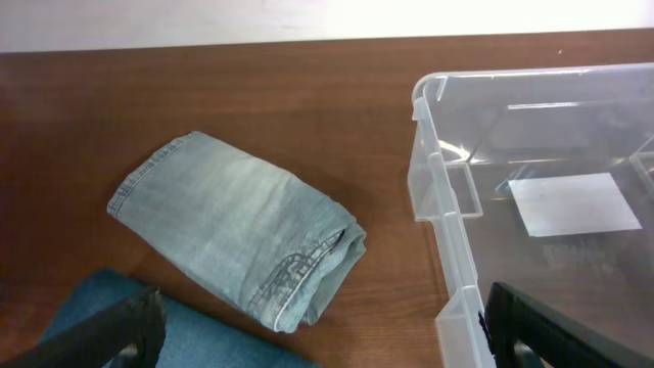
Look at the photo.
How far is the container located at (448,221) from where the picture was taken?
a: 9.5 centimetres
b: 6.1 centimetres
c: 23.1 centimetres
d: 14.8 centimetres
c
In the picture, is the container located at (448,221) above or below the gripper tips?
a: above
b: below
a
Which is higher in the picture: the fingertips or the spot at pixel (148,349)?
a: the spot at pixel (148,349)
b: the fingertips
b
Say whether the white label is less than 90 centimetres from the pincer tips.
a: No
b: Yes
b
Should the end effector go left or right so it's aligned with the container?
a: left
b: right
b
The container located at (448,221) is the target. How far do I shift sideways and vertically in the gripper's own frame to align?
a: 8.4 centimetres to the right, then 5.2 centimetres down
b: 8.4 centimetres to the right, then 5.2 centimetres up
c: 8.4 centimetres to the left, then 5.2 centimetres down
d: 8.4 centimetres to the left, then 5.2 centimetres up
a
